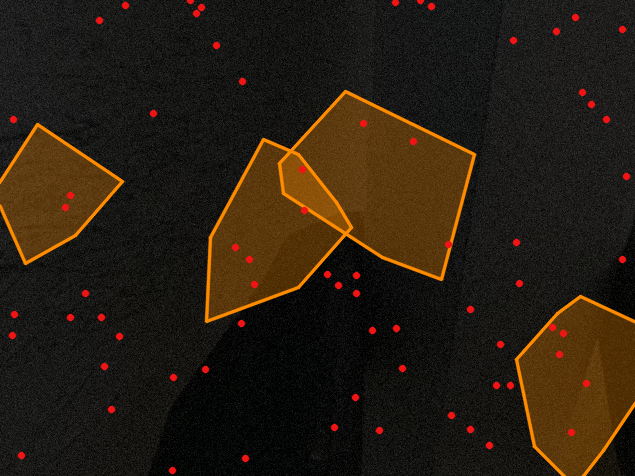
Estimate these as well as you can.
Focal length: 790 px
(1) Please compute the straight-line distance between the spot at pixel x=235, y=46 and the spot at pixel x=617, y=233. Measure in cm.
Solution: About 5.8 centimetres
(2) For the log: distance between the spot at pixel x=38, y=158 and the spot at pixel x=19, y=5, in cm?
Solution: About 1.8 centimetres
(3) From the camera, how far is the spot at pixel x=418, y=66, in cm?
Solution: About 7.0 centimetres
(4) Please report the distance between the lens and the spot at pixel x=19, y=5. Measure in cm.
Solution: About 7.7 centimetres
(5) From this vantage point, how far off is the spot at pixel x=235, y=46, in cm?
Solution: About 10.9 centimetres
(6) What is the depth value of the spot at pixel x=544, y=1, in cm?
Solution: About 6.6 centimetres
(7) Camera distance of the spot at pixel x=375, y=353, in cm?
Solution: About 9.0 centimetres
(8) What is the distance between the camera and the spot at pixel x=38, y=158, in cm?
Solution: About 8.8 centimetres
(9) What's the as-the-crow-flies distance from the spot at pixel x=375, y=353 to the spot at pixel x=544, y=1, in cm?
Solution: About 4.4 centimetres
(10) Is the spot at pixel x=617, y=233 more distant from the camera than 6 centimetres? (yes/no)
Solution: Yes
